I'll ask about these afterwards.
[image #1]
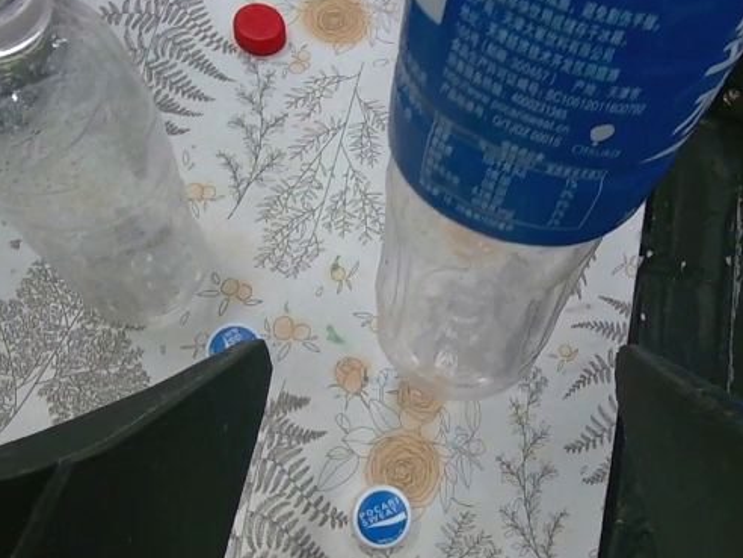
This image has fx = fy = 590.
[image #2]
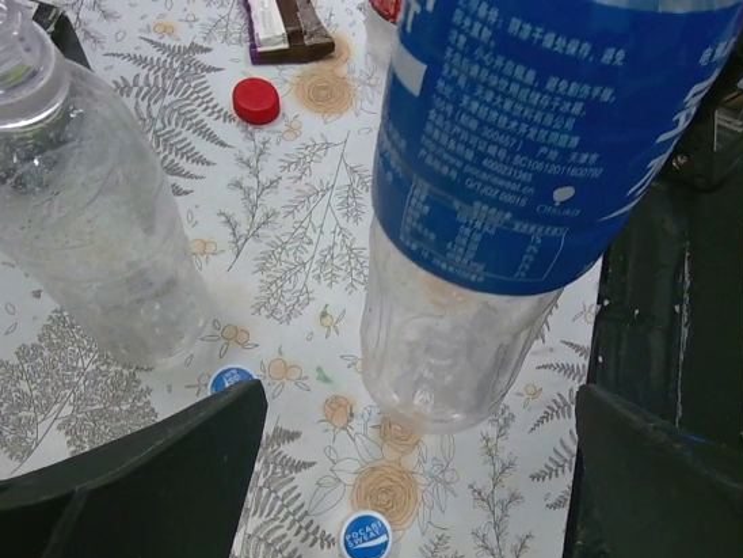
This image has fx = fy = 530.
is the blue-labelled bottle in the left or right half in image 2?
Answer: right
